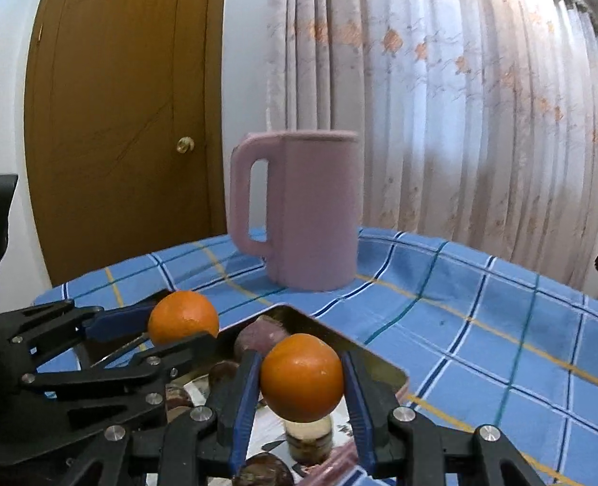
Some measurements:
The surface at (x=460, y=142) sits 41 inches from the camera.
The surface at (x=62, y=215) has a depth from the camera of 34 inches.
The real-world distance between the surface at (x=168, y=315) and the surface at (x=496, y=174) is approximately 55 inches.
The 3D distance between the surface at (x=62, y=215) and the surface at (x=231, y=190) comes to 38 inches.
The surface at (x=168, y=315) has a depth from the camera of 6 inches.
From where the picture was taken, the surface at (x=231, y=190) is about 14 inches away.
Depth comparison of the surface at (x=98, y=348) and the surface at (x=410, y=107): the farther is the surface at (x=410, y=107).
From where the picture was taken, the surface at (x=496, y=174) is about 43 inches away.
